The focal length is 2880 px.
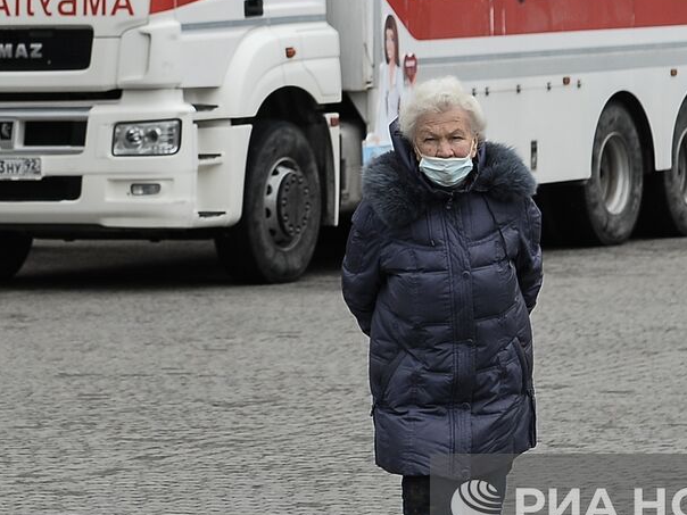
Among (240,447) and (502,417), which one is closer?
(502,417)

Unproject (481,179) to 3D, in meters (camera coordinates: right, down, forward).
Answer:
(0.33, -0.19, 6.86)

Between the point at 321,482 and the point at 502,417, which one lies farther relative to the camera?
the point at 321,482

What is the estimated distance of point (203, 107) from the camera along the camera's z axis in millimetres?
16685

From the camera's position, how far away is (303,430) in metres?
11.2

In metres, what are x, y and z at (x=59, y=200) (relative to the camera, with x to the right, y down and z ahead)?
(-1.65, -0.33, 16.77)

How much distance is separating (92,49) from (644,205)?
562 centimetres

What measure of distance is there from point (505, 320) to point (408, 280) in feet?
0.82

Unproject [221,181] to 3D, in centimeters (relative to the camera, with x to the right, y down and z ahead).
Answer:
(-71, -44, 1674)

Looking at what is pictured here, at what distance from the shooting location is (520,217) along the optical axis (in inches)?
273

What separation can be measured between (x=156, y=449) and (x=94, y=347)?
351 centimetres

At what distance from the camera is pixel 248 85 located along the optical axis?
16.8 metres

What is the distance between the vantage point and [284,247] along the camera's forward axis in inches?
687

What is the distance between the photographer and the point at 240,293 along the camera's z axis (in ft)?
55.7

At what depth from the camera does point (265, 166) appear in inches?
672

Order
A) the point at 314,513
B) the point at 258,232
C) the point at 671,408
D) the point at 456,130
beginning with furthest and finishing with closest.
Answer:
1. the point at 258,232
2. the point at 671,408
3. the point at 314,513
4. the point at 456,130

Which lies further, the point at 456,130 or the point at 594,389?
the point at 594,389

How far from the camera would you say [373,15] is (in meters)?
17.6

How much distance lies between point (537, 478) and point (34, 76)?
737 cm

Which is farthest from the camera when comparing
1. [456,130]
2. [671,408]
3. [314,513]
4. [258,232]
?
[258,232]

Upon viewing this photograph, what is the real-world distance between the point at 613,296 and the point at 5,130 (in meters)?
3.68

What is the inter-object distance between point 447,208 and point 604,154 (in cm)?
1319

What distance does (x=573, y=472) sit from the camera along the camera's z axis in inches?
398
